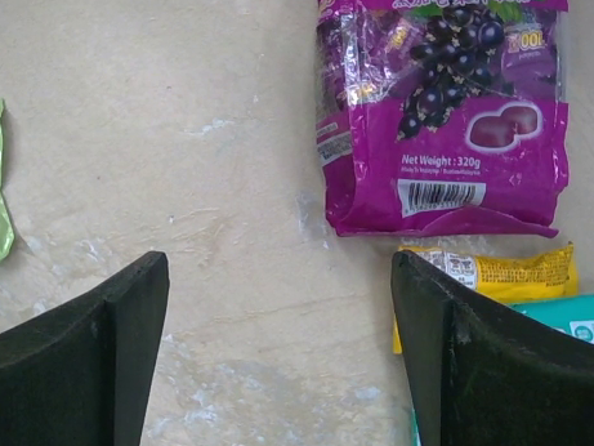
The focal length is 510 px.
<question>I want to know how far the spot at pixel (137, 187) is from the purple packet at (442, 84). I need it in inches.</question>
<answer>about 7.2 inches</answer>
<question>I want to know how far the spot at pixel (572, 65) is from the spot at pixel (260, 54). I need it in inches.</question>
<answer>about 8.2 inches</answer>
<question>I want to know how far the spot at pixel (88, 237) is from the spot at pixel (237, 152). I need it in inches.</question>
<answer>about 4.1 inches</answer>
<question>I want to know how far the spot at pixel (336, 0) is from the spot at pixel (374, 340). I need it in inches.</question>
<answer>about 7.8 inches</answer>
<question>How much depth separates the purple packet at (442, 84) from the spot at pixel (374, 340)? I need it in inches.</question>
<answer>about 2.1 inches</answer>
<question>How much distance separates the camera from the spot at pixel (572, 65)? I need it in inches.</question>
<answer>about 13.2 inches</answer>
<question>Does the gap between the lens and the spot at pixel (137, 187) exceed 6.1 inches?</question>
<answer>yes</answer>
